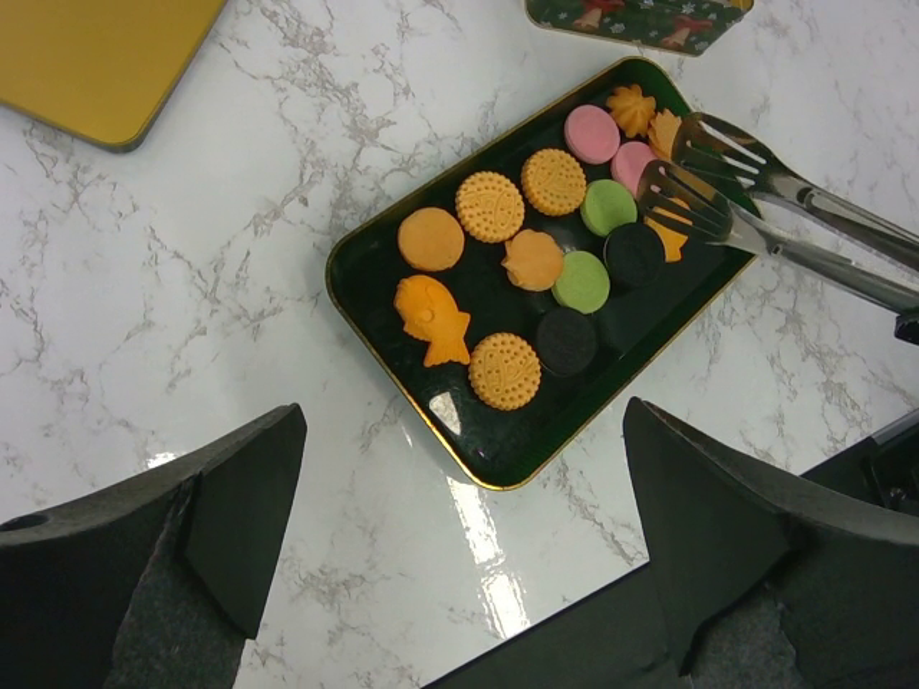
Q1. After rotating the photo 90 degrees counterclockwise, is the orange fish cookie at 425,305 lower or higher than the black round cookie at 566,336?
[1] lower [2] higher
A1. [1]

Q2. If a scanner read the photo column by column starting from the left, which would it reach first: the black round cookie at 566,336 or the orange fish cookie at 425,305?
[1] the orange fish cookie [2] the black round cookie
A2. [1]

